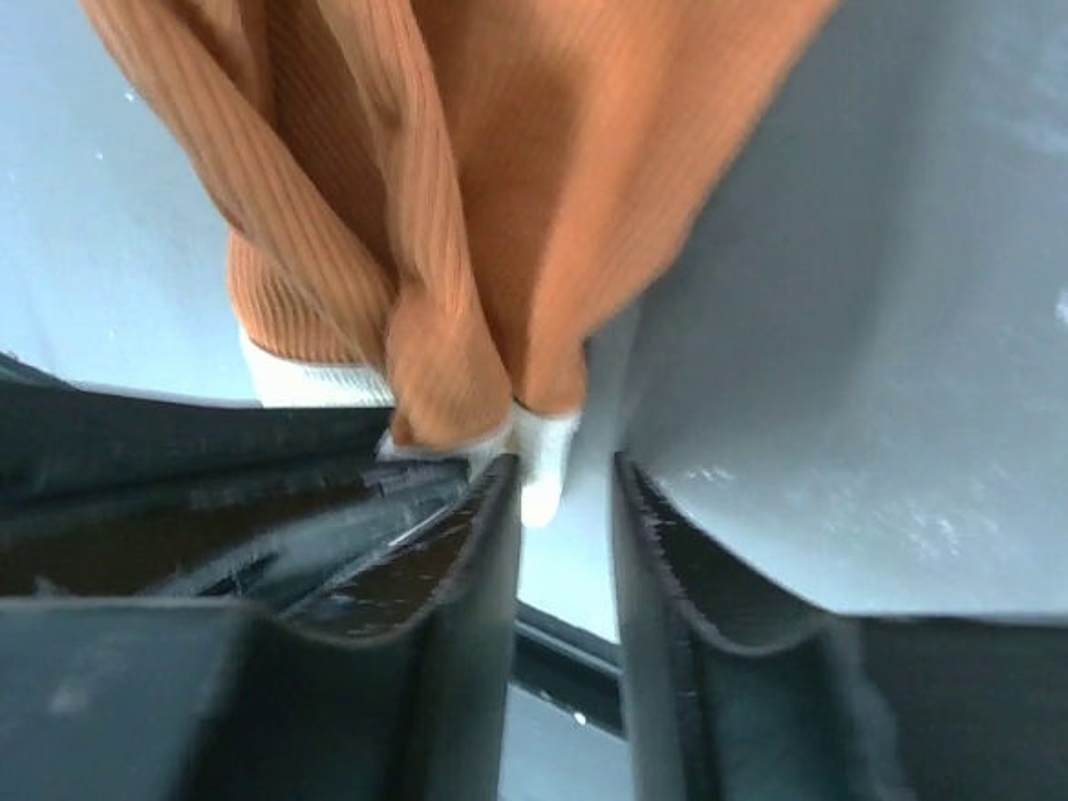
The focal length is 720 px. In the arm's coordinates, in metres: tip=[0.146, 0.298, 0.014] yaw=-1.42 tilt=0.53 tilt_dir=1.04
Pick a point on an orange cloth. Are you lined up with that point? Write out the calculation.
Orange cloth: pixel (458, 136)
Where the gripper would land: (567, 469)
Error right in the image ~ -0.013 m
Error up in the image ~ 0.069 m
Image right, in the arm's axes = (cos(yaw), sin(yaw)) = (cos(-1.42), sin(-1.42)) = (0.150, -0.989)
Image up, in the arm's axes = (-sin(yaw), cos(yaw)) = (0.989, 0.150)
Move = error right * image right + error up * image up = -0.013 * (0.150, -0.989) + 0.069 * (0.989, 0.150) = (0.066, 0.023) m
New position = tip + move = (0.146, 0.298) + (0.066, 0.023) = (0.212, 0.321) m
Distance to move = sqrt(0.066**2 + 0.023**2) = 0.070 m
Lined up (within 0.02 m)? 0.070 >= 0.02, so no
